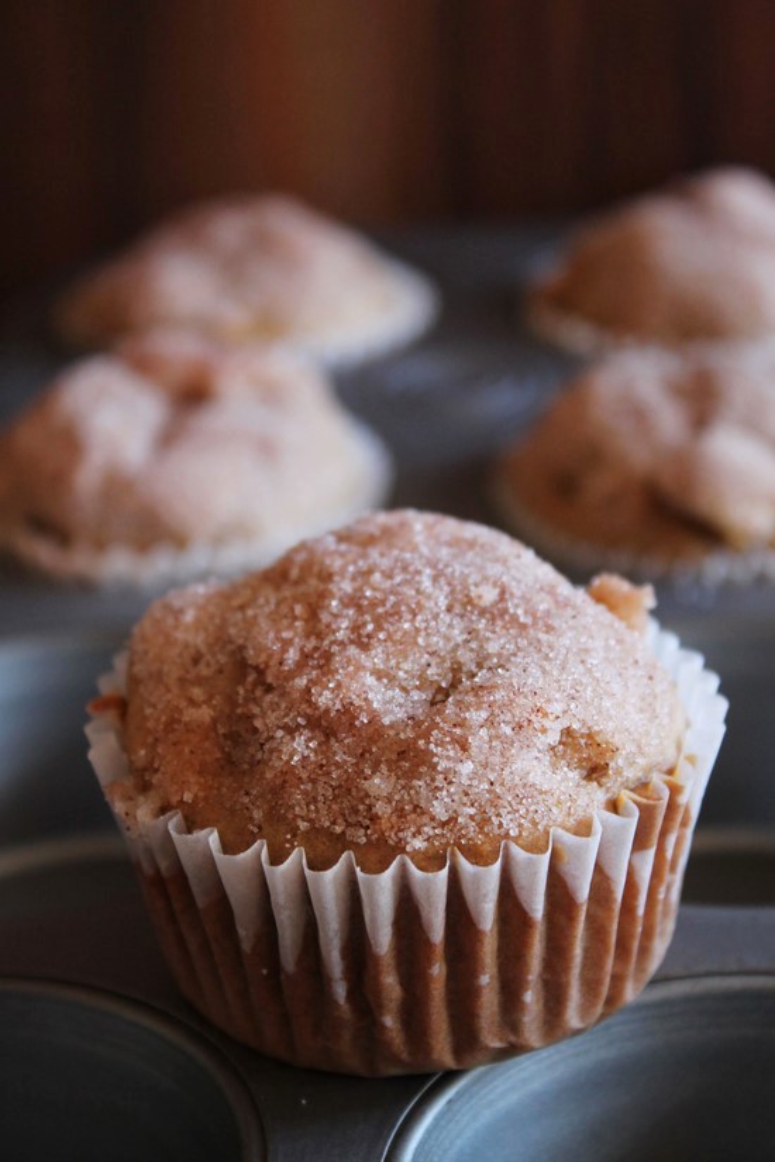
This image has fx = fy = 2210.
> Camera distance of the white paper liner @ column 437, row 899 in metres? Leave out the unit.
0.238
> I'd like the distance from the camera to the muffin @ column 405, row 793. Measure in metres. Leave out the unit.
0.239
> How distant is the muffin @ column 405, row 793 from the white paper liner @ column 437, row 899 in metres? Leave out the unit.
0.012
> Estimate the true distance between the spot at column 379, row 909 and the spot at column 317, row 607. Measure in metres. Leave out the unit.
0.037
